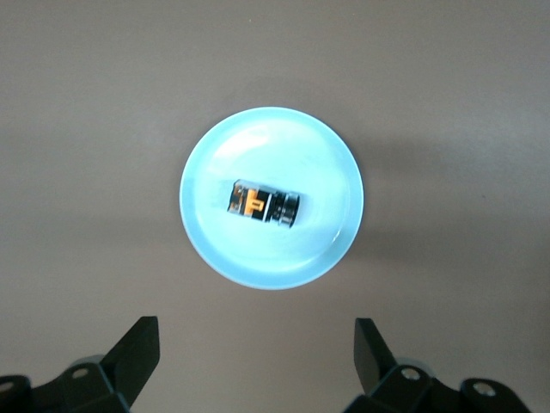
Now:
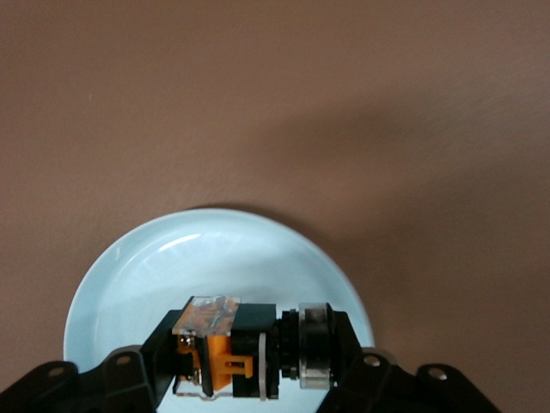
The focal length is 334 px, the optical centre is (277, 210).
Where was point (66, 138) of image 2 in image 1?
[226, 40]
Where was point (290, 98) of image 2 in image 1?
[367, 67]
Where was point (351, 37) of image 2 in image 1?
[415, 45]
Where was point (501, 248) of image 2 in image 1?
[448, 197]
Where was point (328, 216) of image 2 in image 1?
[362, 144]
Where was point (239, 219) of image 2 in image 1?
[315, 126]
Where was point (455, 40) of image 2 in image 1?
[470, 70]
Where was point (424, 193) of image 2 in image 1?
[420, 150]
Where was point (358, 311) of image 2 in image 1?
[360, 201]
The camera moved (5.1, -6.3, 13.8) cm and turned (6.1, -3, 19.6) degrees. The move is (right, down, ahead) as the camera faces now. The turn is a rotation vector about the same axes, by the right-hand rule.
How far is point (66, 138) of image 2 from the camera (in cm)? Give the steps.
In image 1: (226, 40)
Lens distortion: small
Without the rotation = (226, 40) rotated by (-6.1, 3, -19.6) degrees = (200, 106)
Shift in x = 200 - 66 = 134 px
Pixels from centre = 200 - 277 = -77 px
Depth = (focal length * move right - pixels from centre * move ahead) / shift = (334 * 5.1 - (-77) * 13.8) / 134 = (1703.4 - (-1062.6)) / 134 = 2766 / 134 = 20.6 cm
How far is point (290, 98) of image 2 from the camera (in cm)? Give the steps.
In image 1: (367, 67)
Lens distortion: small
Without the rotation = (367, 67) rotated by (-6.1, 3, -19.6) degrees = (335, 82)
Shift in x = 335 - 290 = 45 px
Pixels from centre = 335 - 277 = 58 px
Depth = (focal length * move right - pixels from centre * move ahead) / shift = (334 * 5.1 - 58 * 13.8) / 45 = (1703.4 - 800.4) / 45 = 903 / 45 = 20.1 cm
